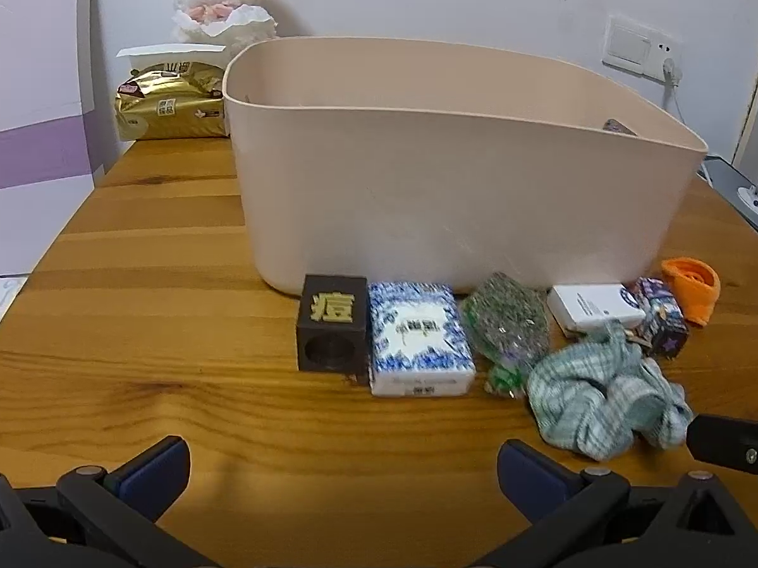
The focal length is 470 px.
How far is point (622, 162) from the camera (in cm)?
20.8
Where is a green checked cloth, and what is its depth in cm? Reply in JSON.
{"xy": [592, 394], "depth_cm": 19.4}
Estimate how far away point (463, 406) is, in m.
0.225
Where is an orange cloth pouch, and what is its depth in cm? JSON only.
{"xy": [693, 283], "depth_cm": 26.4}
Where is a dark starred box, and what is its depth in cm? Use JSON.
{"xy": [332, 325], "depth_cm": 21.7}
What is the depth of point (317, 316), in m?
0.221
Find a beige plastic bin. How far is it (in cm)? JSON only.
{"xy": [409, 160], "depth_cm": 20.6}
